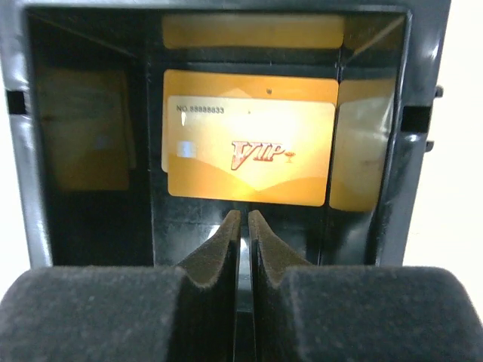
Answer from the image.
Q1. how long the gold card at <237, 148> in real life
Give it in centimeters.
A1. about 8.4 cm

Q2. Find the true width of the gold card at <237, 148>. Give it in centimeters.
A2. about 5.3 cm

